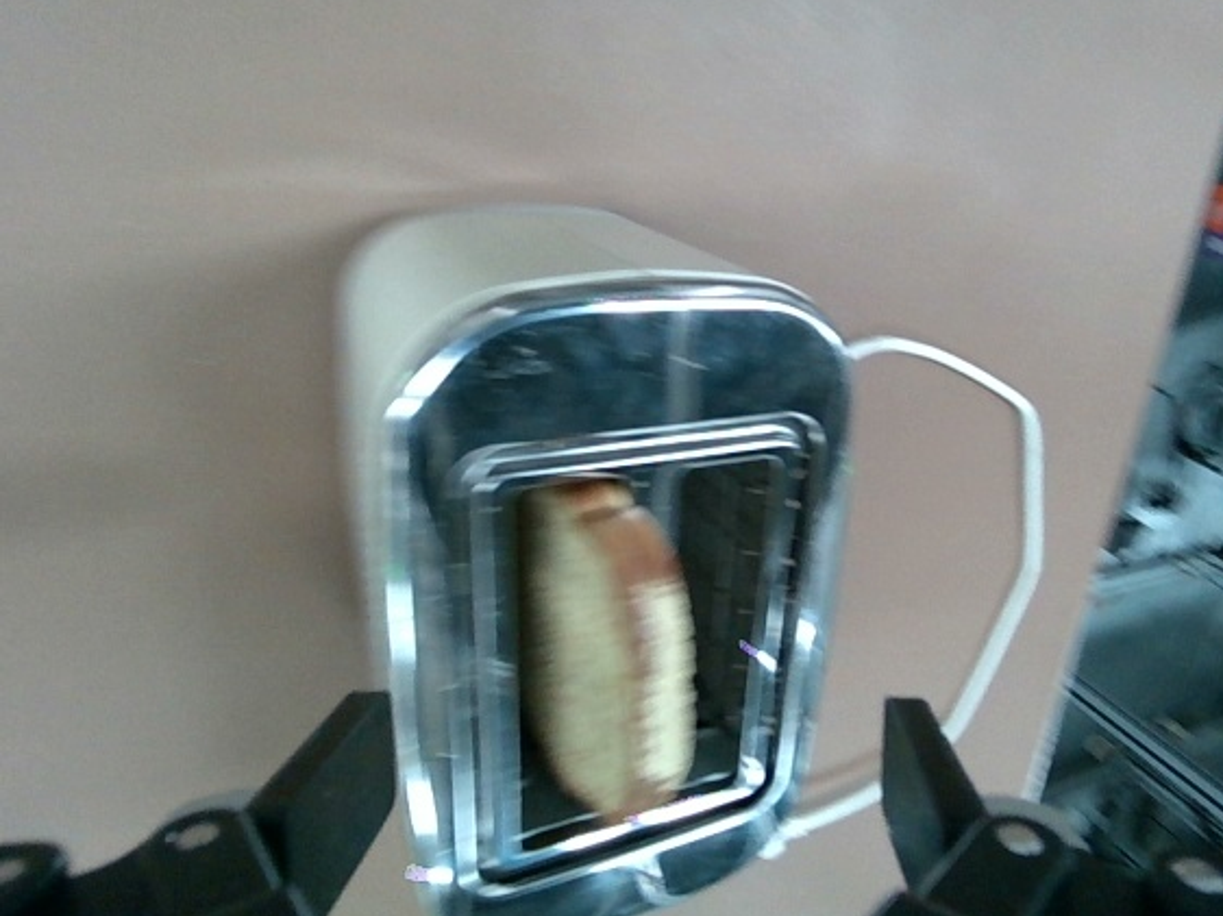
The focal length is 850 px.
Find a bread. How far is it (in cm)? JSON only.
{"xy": [608, 645], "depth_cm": 23.4}
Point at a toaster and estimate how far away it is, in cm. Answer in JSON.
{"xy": [434, 301], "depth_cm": 23.9}
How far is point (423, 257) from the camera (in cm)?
28.9
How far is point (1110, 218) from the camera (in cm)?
55.0
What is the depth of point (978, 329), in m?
0.534
